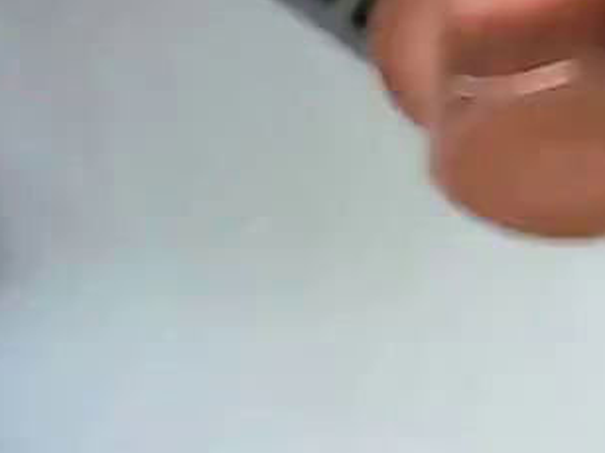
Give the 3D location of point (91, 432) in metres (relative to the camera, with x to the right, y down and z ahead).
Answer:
(-0.069, 0.067, 0.290)

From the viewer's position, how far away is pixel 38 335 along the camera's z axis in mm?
297

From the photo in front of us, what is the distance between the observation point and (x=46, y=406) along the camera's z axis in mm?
291

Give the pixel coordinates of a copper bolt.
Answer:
(574,85)

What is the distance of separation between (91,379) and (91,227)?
0.05m

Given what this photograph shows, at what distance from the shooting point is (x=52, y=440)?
0.948 feet

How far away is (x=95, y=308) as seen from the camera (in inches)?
11.81

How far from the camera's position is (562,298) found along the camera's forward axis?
30.9 cm

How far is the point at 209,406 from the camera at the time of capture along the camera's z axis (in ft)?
0.97

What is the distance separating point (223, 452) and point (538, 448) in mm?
106

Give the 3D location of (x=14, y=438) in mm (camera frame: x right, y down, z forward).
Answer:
(-93, 69, 288)

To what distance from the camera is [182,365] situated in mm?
297

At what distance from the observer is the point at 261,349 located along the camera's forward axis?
30.0cm
